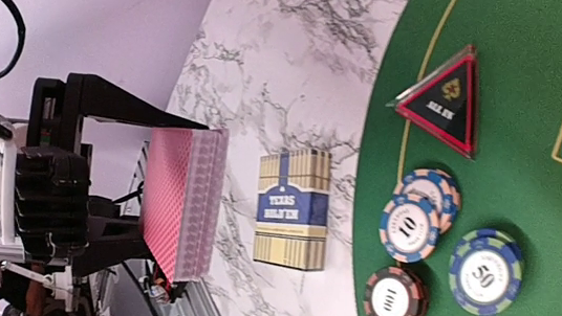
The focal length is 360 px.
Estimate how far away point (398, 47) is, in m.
0.229
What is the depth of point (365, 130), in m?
0.247
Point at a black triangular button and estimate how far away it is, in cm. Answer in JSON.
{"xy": [439, 104], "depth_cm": 19.5}
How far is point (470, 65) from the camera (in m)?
0.180
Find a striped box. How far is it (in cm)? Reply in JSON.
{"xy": [293, 205], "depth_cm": 27.2}
